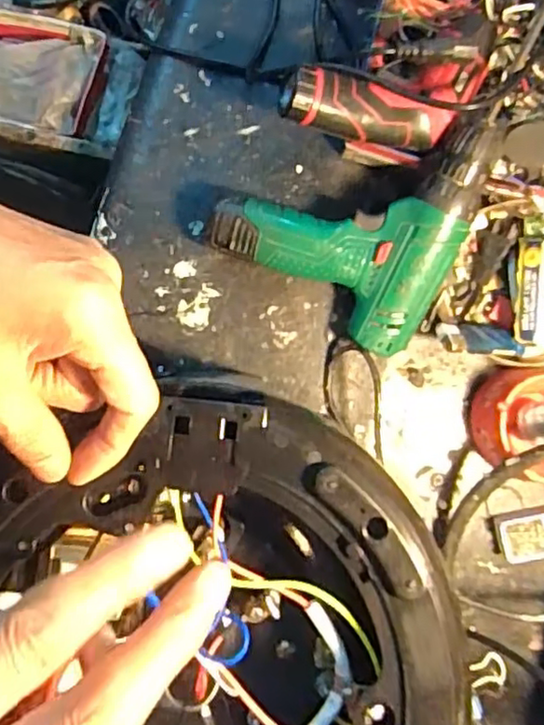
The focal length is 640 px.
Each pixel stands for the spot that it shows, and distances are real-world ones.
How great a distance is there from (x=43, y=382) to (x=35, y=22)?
1.735ft

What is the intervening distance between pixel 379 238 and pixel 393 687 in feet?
0.93

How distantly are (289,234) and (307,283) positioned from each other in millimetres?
57

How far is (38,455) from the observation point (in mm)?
273

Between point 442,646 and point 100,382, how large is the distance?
0.642ft

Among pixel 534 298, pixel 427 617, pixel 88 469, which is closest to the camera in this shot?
pixel 88 469

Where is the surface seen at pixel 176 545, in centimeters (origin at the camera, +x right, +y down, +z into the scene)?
(-3.0, 5.5, 21.5)

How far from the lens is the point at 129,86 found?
0.62m

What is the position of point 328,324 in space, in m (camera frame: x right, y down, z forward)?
(0.045, -0.035, 0.527)

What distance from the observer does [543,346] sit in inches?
19.72

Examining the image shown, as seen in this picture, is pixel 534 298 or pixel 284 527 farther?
pixel 534 298

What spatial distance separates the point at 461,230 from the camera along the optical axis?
46.0cm

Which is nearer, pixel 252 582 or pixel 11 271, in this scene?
pixel 11 271

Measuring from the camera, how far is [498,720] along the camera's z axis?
1.780 ft

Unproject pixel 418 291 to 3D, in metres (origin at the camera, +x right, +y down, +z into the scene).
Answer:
(0.108, -0.057, 0.474)

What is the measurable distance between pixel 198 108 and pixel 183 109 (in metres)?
0.01

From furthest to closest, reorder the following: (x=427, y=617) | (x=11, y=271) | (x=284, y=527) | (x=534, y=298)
(x=534, y=298), (x=284, y=527), (x=427, y=617), (x=11, y=271)

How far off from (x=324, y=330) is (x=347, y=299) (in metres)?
0.03

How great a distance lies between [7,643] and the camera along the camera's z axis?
18.2 cm

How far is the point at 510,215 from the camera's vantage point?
520mm

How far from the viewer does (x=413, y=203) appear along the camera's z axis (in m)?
0.46

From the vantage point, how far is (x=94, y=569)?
200mm

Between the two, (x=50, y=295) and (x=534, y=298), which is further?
(x=534, y=298)
